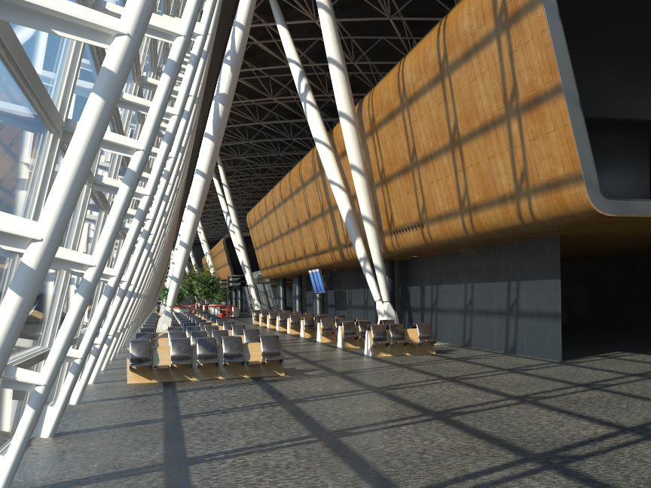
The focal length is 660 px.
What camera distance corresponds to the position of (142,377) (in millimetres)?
13478

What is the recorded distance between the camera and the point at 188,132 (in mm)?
14304

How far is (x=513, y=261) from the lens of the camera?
711 inches

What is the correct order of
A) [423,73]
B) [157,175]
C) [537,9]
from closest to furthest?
[157,175], [537,9], [423,73]

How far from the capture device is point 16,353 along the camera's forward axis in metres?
6.49

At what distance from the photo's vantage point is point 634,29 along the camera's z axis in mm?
17831

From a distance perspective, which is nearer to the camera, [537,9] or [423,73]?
[537,9]

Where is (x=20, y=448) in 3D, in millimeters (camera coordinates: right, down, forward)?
(-2650, 1775, 5655)

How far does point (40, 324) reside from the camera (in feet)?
24.6

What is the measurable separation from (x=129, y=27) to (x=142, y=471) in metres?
4.53

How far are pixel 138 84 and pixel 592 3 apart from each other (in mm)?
10686

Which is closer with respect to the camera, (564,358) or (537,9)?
(537,9)

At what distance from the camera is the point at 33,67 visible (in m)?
4.59

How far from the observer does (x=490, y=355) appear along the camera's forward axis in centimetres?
1751

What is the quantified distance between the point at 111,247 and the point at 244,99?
160 feet

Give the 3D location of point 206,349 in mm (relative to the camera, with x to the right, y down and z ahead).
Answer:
(-2497, 2228, 13851)

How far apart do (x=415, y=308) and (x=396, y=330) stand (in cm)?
681

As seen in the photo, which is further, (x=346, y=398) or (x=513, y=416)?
(x=346, y=398)

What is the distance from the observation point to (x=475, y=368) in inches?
576

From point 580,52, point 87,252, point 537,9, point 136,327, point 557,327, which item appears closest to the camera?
point 87,252

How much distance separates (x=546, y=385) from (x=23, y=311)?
10281 mm

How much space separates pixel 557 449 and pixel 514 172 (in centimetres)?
826

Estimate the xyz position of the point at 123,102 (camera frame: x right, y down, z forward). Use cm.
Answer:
(-261, -182, 880)
